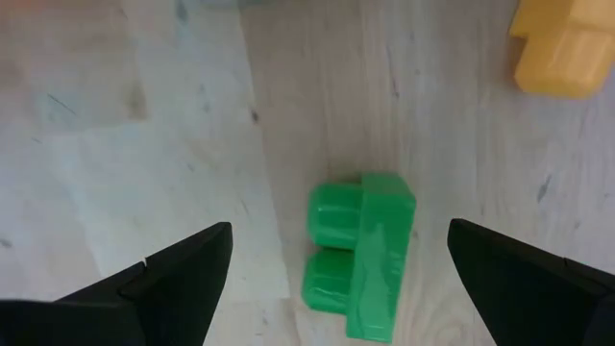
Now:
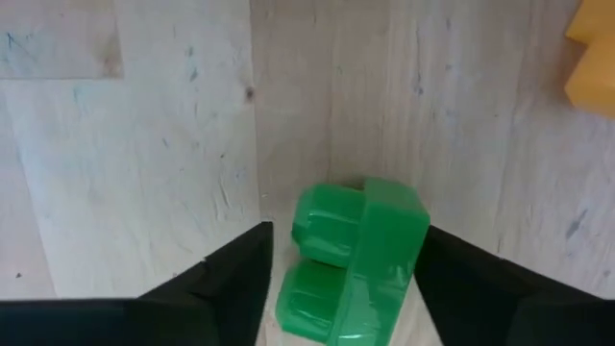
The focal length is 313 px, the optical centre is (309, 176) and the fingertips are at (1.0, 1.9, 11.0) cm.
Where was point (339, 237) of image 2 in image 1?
[346, 225]
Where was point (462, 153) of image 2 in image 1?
[440, 140]
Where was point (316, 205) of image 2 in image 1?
[323, 201]
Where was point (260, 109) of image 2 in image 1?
[265, 128]
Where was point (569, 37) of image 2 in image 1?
[512, 35]
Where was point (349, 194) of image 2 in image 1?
[348, 188]
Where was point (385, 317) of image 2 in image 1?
[392, 284]
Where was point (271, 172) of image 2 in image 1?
[281, 179]
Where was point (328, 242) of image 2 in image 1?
[337, 230]
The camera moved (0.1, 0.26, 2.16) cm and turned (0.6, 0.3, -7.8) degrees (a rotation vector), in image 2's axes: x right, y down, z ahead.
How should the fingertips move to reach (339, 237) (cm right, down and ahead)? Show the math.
In image 1: (346, 225)
Lens distortion: small
Without the rotation = (346, 225) rotated by (-0.6, -0.3, 7.8) degrees = (337, 233)
Parallax in y = 233 - 237 = -4 px, too small to triangulate
Estimated depth ~ 9.2 cm
Right of the camera = (x - centre x) * depth / focal length = (339 - 309) * 9.2 / 313 = 0.9 cm
Down from the camera = (y - centre y) * depth / focal length = (237 - 176) * 9.2 / 313 = 1.8 cm
Offset = (right, down, depth) - fingertips = (0.9, 1.8, 9.2) - (1.0, 1.9, 11.0) = (-0.1, -0.1, -1.8) cm
Would closing now pinch that exact spot? yes
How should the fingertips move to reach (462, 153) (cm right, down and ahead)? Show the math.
In image 1: (440, 140)
Lens distortion: small
Without the rotation = (440, 140) rotated by (-0.6, -0.3, 7.8) degrees = (441, 161)
Parallax in x = 441 - 462 = -21 px
Pixels from centre = 441 - 309 = 132 px
Depth = (focal length * move right - pixels from centre * move ahead) / parallax = (313 * 0.1 - 132 * 2.16) / (-21) = (31.3 - 285.12) / (-21) = -253.82 / (-21) = 12.1 cm
Right of the camera = (x - centre x) * depth / focal length = (462 - 309) * 12.1 / 313 = 5.9 cm
Down from the camera = (y - centre y) * depth / focal length = (153 - 176) * 12.1 / 313 = -0.9 cm
Offset = (right, down, depth) - fingertips = (5.9, -0.9, 12.1) - (1.0, 1.9, 11.0) = (4.9, -2.8, 1.1) cm
Would closing now pinch that exact spot? no
